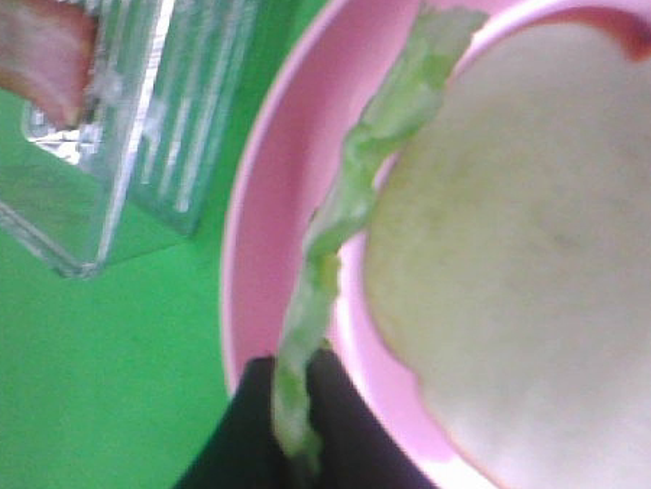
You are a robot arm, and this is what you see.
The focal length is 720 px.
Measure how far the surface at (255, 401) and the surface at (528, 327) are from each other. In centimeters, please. I'd say 8.1 centimeters.
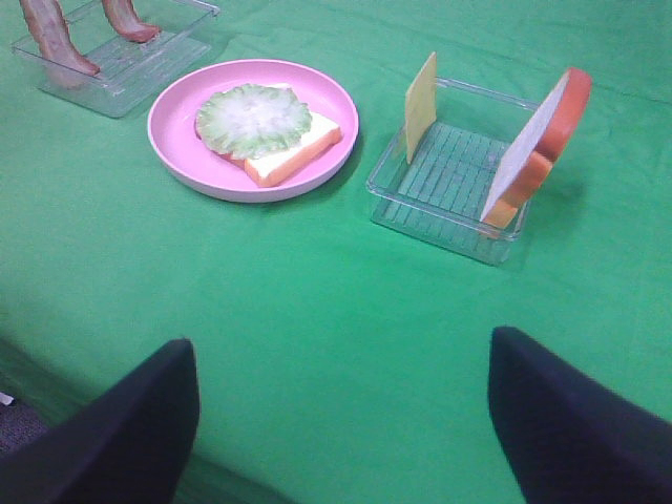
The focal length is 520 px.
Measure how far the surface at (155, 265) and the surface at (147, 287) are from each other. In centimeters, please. I'd say 2.2 centimeters.
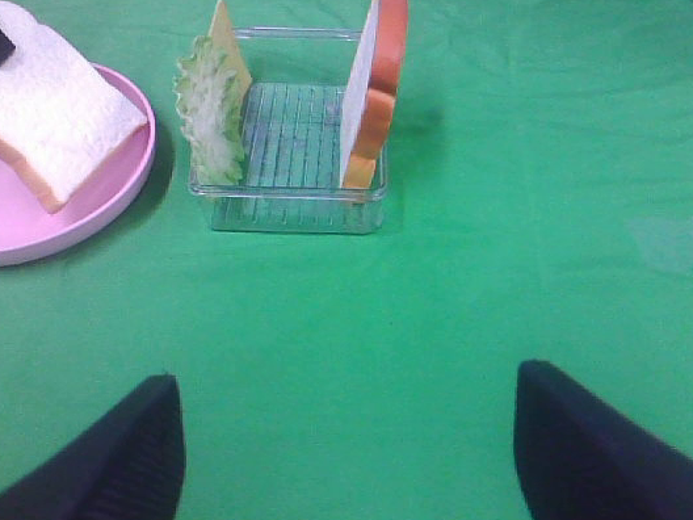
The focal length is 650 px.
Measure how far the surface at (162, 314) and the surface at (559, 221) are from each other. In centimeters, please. I'd say 28.4 centimeters.
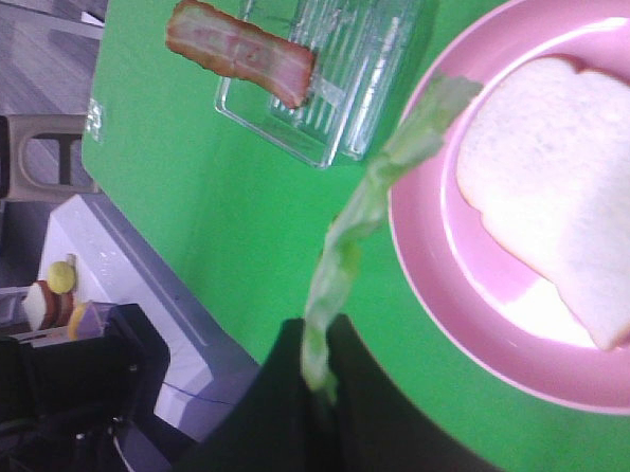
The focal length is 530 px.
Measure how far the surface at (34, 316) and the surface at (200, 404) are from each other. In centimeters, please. I'd say 52.8 centimeters.
